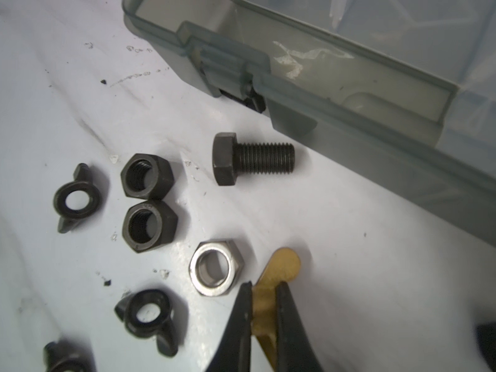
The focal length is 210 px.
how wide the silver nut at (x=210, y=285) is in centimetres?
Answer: 2.5cm
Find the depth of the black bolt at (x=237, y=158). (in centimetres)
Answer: 10.2cm
